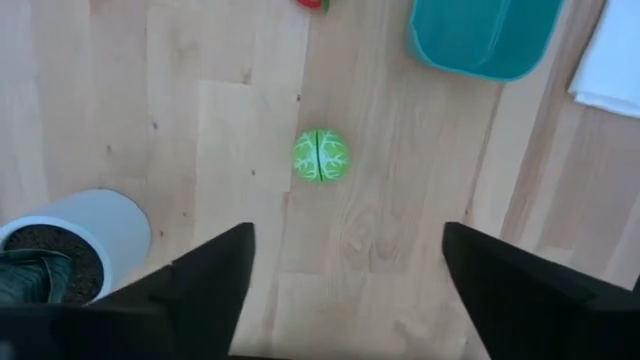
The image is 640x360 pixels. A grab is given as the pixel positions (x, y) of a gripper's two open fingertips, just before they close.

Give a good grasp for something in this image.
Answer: [[282, 162], [356, 143]]

